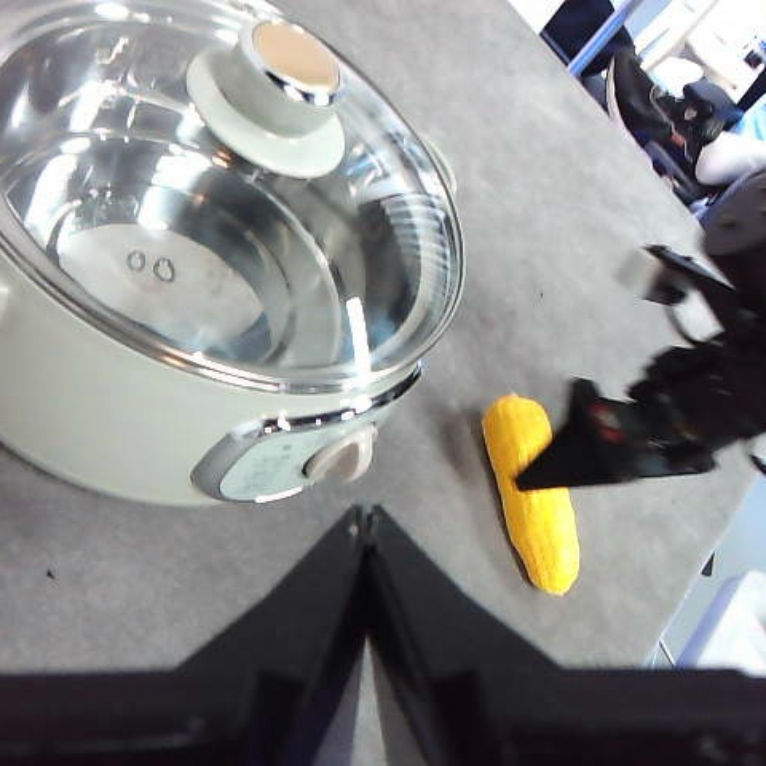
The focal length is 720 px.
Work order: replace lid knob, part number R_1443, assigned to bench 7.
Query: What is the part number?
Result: The part number is R_1443.
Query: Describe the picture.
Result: A pale electric pot with a clear lid sits on a grey table, while a dark robotic gripper at the right reaches a yellow, corn-like object and another gripper's black jaws show at the bottom.
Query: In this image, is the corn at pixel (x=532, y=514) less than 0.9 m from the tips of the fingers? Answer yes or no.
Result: Yes
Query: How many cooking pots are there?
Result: There is one cooking pot.
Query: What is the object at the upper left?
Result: It is a pale electric cooking pot with a clear lid.
